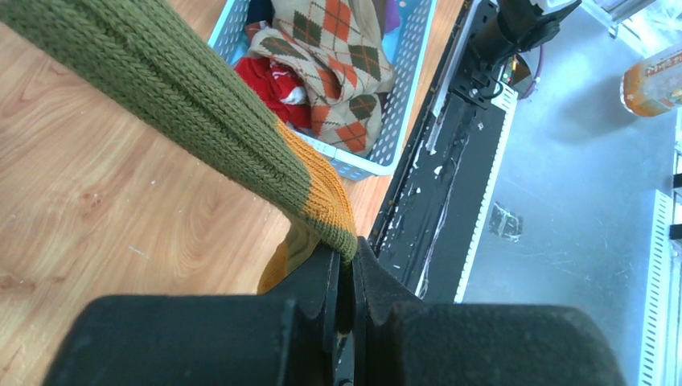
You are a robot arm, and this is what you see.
Between the spot at [92, 276] and the spot at [445, 207], what's the distance? Answer in centimeters. A rough figure will do. -> 40 centimetres.
Between the spot at [555, 199] and the spot at [508, 53], what's the distance? Answer in centimeters. A rough figure will do. -> 23 centimetres.
Between the spot at [386, 142] and the spot at [497, 130], what's the distance? Answer in centimeters. A rough figure will do. -> 23 centimetres.
Depth reading at the spot at [386, 142]? Answer in centimeters. A rough figure will do. -> 39 centimetres.
Give me the range from the camera to the spot at [92, 276]. Answer in centimeters. A rough figure will do. -> 32 centimetres.
Is the spot at [497, 130] less than 100 centimetres from the camera? (yes/no) -> Yes.
Say the depth of the spot at [445, 207]. Answer in centimeters. A rough figure will do. -> 47 centimetres.
Now determine: the spot at [466, 285] or the spot at [555, 199], which is farther from the camera? -> The spot at [555, 199].
